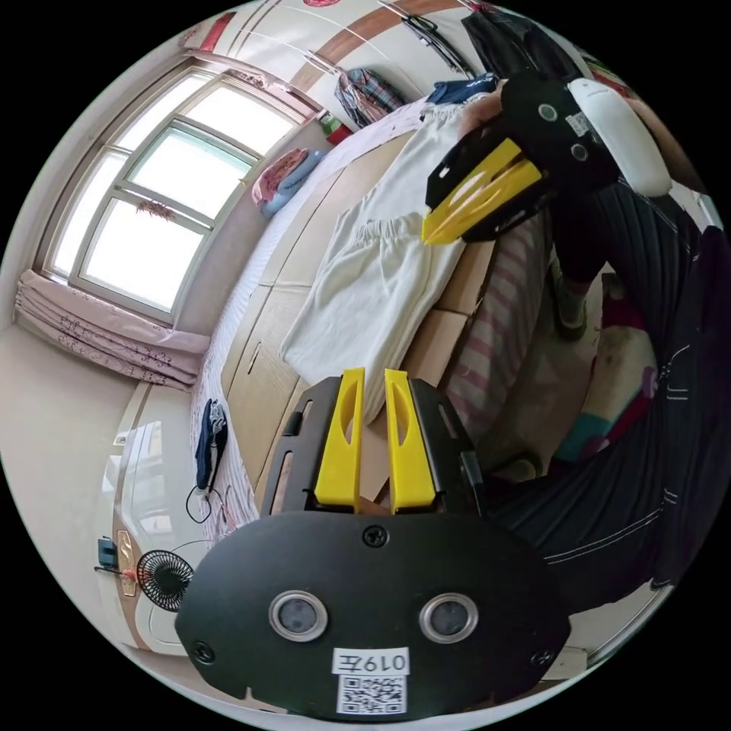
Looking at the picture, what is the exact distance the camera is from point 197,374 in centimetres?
199.0

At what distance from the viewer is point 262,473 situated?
0.501 m

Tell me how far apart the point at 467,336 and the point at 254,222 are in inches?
108.43

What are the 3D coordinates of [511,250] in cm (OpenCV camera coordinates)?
(24.4, -20.6, 28.6)

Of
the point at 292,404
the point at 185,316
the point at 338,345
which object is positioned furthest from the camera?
the point at 185,316

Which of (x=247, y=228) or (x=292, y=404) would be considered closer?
(x=292, y=404)

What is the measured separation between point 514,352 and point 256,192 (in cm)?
253.4

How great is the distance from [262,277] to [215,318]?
1538 mm

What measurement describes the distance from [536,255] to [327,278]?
43.9 centimetres

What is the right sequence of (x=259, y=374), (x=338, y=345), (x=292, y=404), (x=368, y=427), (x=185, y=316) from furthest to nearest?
(x=185, y=316) > (x=259, y=374) > (x=292, y=404) > (x=338, y=345) > (x=368, y=427)

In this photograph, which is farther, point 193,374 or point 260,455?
point 193,374

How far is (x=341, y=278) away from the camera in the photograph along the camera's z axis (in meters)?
0.435

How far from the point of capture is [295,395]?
1.559ft

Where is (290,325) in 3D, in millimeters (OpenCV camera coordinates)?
(-236, -136, 613)

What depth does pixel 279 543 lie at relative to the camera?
44 mm

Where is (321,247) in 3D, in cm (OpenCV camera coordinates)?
(-15.8, -41.0, 64.0)

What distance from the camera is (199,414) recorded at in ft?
4.532

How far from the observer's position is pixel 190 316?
1889mm

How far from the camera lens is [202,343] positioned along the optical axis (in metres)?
1.943

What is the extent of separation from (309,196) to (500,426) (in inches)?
66.37

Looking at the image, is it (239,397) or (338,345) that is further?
(239,397)

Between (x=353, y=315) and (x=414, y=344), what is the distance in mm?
138

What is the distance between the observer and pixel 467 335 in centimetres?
28.4
